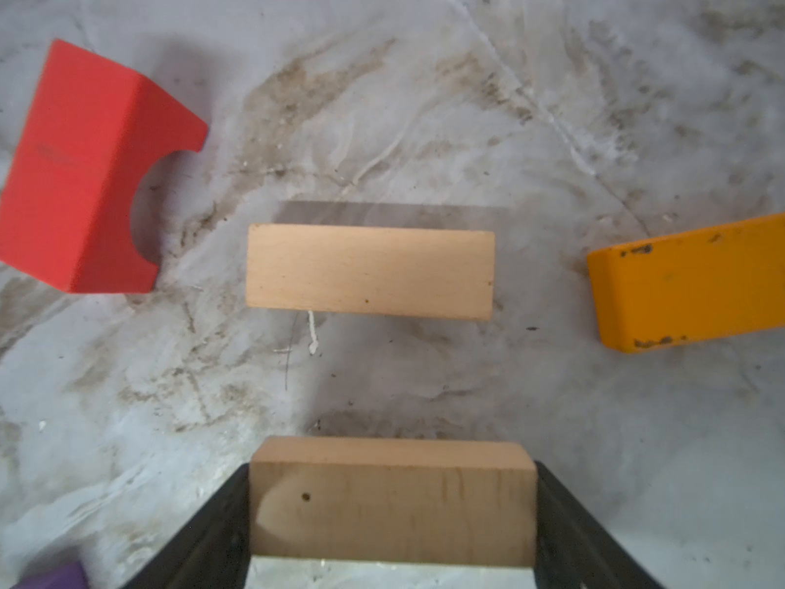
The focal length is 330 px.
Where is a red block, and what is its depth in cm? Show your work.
Location: (106, 121)
Edge pixels: (58, 289), (135, 71)
Size in pixels = sqrt((135 - 58)^2 + (289 - 71)^2) = 231 px
Physical size: about 5.9 cm
Depth = focal length * physical size / size in pixels = 330 * 5.9 / 231 = 8.4 cm
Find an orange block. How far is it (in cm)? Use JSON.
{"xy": [753, 275], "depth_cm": 8.9}
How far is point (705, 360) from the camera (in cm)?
10.4
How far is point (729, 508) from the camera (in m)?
0.103
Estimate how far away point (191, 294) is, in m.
0.118
